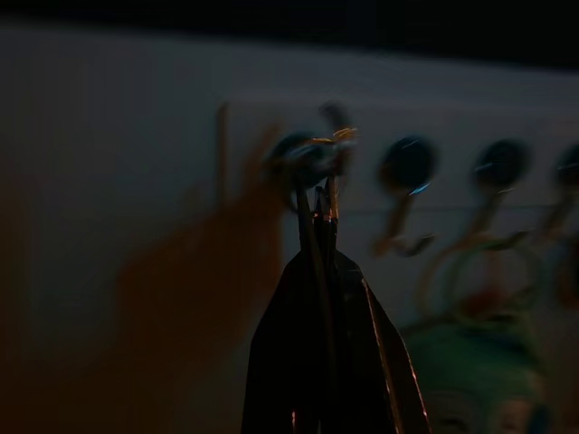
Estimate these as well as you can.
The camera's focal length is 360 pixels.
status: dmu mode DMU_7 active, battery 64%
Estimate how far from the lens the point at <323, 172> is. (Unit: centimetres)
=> 12.4 cm.
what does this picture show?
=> a dim, blurry view of a row of hooks on a pale surface, with a dark object in front and a greenish item hanging on the right.
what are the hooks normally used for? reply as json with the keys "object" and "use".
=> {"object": "hooks", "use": "hanging things up"}
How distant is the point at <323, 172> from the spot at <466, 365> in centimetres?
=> 10.0 cm.
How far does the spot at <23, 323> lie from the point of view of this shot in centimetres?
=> 12.1 cm.
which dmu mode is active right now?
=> DMU_7
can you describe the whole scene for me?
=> it's a very dark shot of a pale rail with a row of hooks that have dark round tops. a black, pointed shape sticks up from the bottom in front of it, and a greenish item with loops hangs at the right. there's an orange-brown shadow on the surface to the left.
